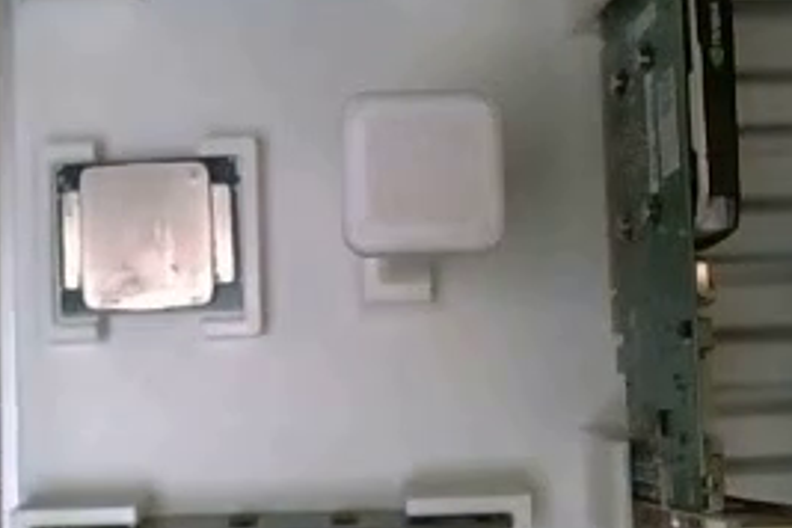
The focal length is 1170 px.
Q1. A gripper sweeps horizontally across the image from the right edge to the left edge. Which does it pass first, the bare processor or the green card at (668, 235)?
A1. the green card

Q2. Would a gripper nudging the bare processor straight to the image's closest side edge push it left or right?
A2. left

Q3. Pulling the green card at (668, 235) toward the side edge of the photo it's closest to: right or left?
A3. right

Q4. Using a camera frame where z increases straight out from the lens, is the z value of the bare processor smaller than that of the white square block at (422, 179)?
A4. no

